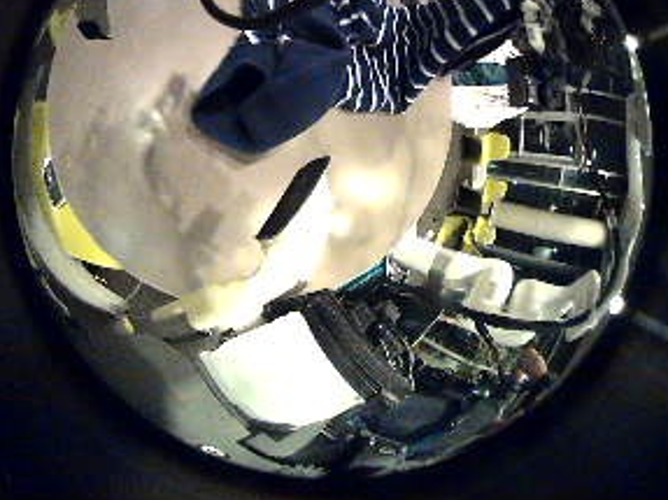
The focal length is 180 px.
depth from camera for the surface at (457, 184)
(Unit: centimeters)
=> Approx. 246.1 centimeters.
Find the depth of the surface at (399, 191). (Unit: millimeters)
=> Approx. 324 millimeters.
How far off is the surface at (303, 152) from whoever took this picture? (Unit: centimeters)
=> Approx. 18.2 centimeters.
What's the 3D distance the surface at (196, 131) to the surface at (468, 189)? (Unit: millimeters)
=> Approx. 3567 millimeters.
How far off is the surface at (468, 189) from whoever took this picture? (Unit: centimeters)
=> Approx. 253.9 centimeters.
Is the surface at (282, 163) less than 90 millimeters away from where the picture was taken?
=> Nope.
